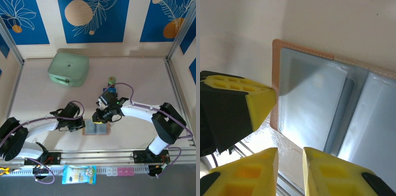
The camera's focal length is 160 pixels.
Q: What's the distance from my viewpoint to the open card holder at x=314, y=102? A rough figure will do.
A: 134 mm
Q: How far from the camera would you say the worktop at x=342, y=20 is? A rough figure will do.
A: 105 mm
Q: Using depth, how far is the worktop at x=342, y=20 from the open card holder at x=314, y=102? A rough figure will do.
A: 63 mm
Q: Depth of pixel x=219, y=111 from the viewer? A rough figure will do.
A: 116 mm
Q: Pick the nearer of pixel x=223, y=57 and pixel x=218, y=161.
A: pixel x=223, y=57
